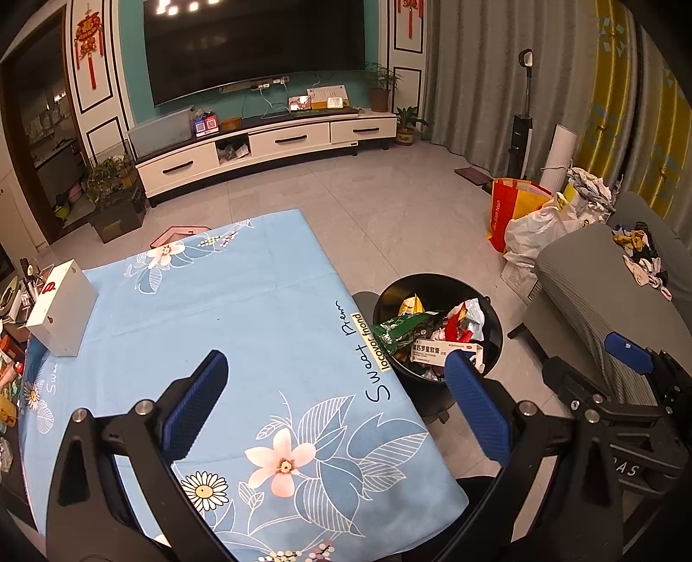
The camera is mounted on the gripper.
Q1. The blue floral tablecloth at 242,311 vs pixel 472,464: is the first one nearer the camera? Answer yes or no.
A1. yes

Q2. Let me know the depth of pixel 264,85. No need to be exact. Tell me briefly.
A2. I'd say 156 centimetres.

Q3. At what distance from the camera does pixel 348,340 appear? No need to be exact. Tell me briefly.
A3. I'd say 38 centimetres.

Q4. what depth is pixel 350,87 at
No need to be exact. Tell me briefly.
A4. Around 181 centimetres.

